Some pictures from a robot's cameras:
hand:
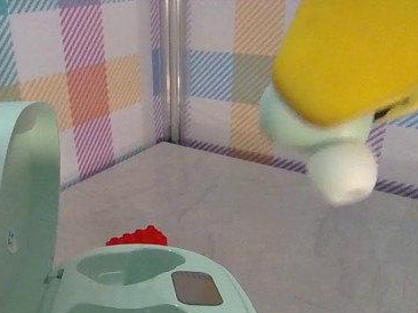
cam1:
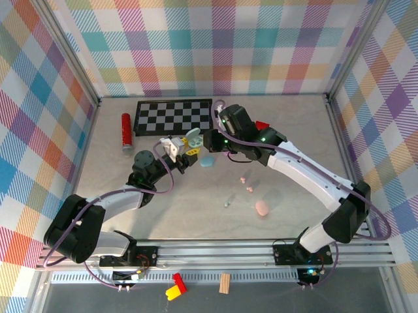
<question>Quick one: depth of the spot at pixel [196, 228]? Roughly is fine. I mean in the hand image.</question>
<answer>0.56 metres</answer>
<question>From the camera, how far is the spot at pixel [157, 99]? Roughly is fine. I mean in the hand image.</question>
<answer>0.88 metres</answer>
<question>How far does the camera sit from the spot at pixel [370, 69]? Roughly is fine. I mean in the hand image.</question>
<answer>0.08 metres</answer>
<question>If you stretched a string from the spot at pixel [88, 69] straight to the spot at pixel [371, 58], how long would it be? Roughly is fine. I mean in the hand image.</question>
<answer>0.67 metres</answer>
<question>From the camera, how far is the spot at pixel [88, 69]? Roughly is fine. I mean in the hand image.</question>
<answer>0.70 metres</answer>
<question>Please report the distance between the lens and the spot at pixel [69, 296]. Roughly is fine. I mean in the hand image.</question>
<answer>0.08 metres</answer>
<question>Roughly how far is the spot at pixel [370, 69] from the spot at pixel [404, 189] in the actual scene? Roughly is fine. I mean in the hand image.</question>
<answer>0.73 metres</answer>
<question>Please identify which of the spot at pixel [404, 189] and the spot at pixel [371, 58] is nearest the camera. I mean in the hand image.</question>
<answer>The spot at pixel [371, 58]</answer>
